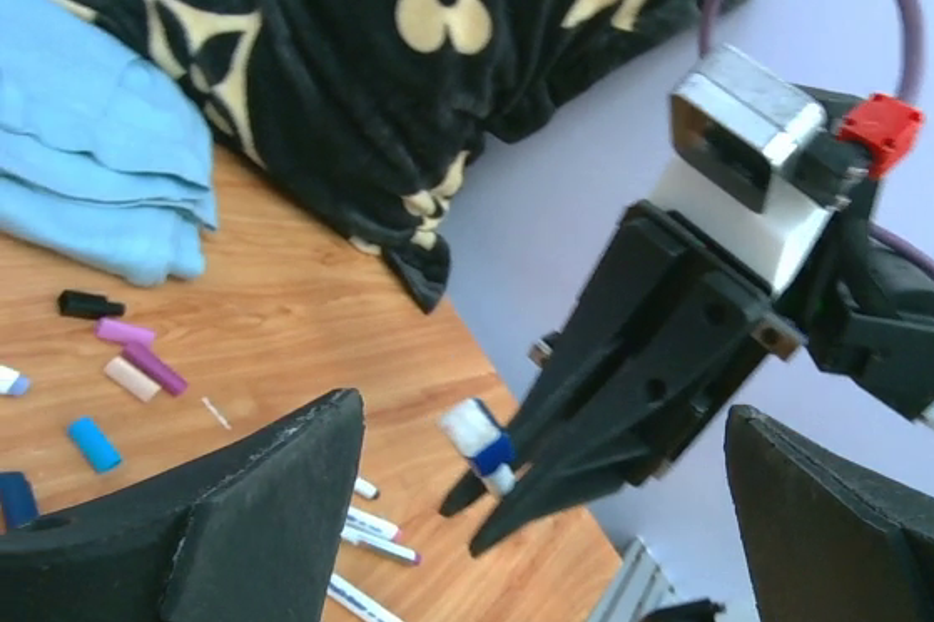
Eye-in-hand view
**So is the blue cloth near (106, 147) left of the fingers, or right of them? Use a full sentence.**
Relative to the gripper, the blue cloth is on the left.

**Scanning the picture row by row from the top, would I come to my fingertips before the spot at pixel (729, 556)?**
Yes.

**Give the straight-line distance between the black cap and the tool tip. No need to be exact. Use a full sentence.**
Measured at the fingertips, my distance to the black cap is 36 centimeters.

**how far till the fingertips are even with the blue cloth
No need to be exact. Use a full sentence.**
In the gripper's forward direction, the gap from the tips to the blue cloth measures 29 centimeters.

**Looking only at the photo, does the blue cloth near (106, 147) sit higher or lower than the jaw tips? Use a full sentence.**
The blue cloth near (106, 147) is higher in the photo.

